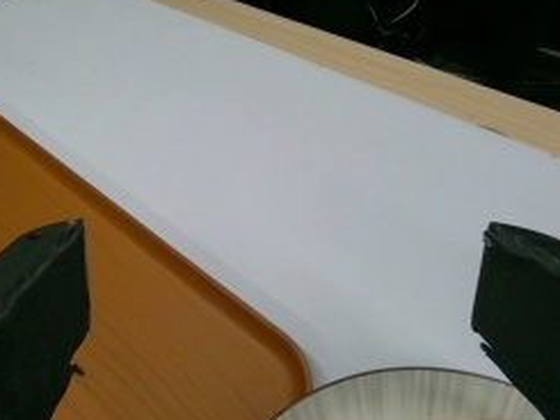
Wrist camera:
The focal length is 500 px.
Please tell me the depth of the point at (179,350) as seen from the camera. A rough figure will do. Write numbers in words.
two hundred thirty-seven millimetres
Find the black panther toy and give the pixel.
no black panther toy visible
